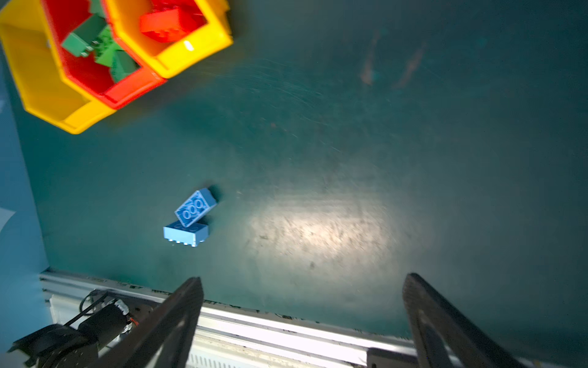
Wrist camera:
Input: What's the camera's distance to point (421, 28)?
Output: 22.3 cm
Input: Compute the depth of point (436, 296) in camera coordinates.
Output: 7.7 cm
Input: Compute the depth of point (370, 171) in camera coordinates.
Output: 26.1 cm
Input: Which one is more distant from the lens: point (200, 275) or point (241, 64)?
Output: Point (200, 275)
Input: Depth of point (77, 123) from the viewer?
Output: 36.0 cm
